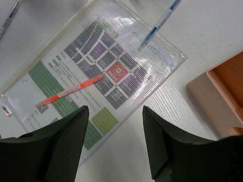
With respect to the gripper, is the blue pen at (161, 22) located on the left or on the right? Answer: Right.
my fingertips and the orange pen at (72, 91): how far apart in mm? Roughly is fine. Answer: 169 millimeters.
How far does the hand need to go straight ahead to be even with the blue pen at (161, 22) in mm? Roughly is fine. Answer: 210 millimeters.
